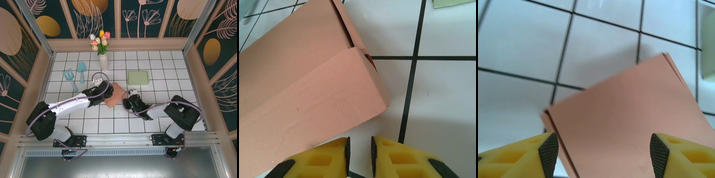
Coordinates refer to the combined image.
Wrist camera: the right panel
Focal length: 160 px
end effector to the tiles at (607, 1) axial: 19.0cm
